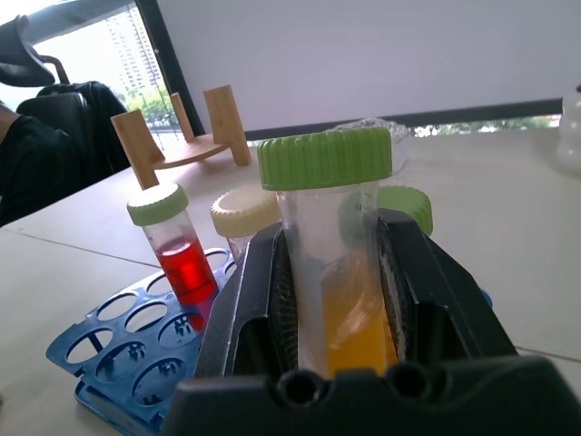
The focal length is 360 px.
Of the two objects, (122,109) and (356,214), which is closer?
(356,214)

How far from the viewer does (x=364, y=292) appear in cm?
8.9

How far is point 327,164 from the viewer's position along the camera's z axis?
0.07 meters

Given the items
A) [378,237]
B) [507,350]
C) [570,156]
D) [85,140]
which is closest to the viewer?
[507,350]

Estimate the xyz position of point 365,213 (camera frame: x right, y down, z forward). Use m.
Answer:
(0.018, -0.001, 0.083)

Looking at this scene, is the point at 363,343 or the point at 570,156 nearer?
the point at 363,343

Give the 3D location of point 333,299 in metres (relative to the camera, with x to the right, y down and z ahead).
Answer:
(0.012, 0.020, 0.087)

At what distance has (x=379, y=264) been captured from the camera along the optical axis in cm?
8.9

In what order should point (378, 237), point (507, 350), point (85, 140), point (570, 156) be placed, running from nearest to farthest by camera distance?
point (507, 350) → point (378, 237) → point (570, 156) → point (85, 140)

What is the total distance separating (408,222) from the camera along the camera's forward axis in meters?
0.08

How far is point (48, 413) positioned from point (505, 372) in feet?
0.87

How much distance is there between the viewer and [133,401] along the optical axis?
0.17 meters

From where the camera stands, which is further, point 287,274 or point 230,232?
point 230,232

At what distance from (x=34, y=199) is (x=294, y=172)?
1045 mm

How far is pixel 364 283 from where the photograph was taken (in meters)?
0.09

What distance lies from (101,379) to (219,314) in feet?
0.54

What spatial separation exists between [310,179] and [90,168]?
102.6 cm

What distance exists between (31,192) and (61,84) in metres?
0.32

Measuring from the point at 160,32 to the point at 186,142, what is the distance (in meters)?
0.42

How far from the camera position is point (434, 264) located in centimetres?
6.9

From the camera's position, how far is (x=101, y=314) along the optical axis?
0.877 feet

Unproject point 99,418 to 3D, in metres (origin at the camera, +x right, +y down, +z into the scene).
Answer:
(-0.111, 0.119, 0.210)

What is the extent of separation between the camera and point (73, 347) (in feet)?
0.72
